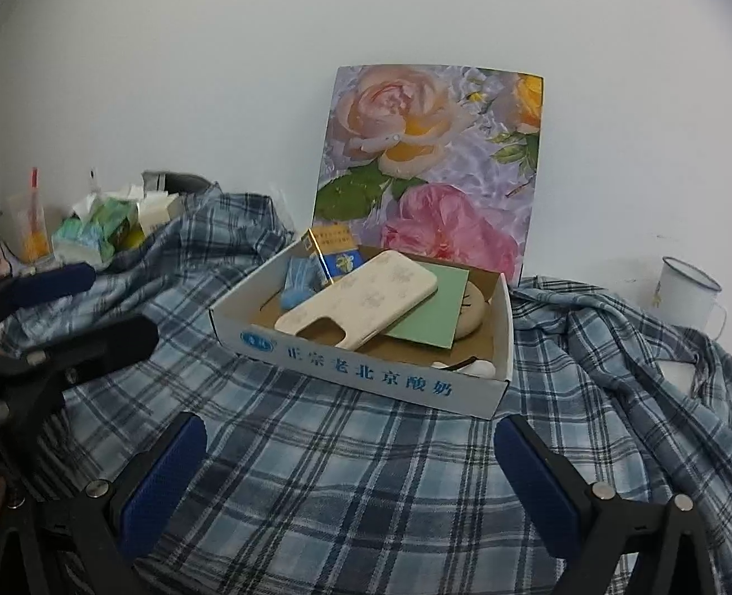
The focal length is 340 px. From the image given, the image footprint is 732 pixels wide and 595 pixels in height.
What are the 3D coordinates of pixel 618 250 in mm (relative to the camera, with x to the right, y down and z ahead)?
(396, -78, 427)

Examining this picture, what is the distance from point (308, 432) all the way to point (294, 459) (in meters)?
0.025

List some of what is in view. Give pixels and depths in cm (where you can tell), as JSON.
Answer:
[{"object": "straw", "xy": [32, 223]}, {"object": "white enamel mug", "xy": [684, 293]}, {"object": "shallow white cardboard box", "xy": [366, 377], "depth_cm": 24.1}, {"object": "cream phone case", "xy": [360, 298], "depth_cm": 30.4}]

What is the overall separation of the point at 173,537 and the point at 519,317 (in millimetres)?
369

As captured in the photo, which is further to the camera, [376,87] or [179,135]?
[179,135]

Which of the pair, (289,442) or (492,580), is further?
(289,442)

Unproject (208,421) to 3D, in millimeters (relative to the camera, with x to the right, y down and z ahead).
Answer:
(-109, 86, 211)

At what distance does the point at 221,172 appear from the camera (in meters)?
0.616

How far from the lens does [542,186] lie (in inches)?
17.31

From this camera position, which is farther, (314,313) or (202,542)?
(314,313)

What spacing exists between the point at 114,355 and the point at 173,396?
0.535ft

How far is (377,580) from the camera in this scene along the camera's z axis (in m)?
0.124

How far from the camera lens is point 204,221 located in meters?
0.433

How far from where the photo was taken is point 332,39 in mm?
441

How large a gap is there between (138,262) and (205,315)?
0.592 ft

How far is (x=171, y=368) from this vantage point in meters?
0.261

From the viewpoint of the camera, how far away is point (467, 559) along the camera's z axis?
0.437ft

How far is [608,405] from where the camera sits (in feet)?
0.696
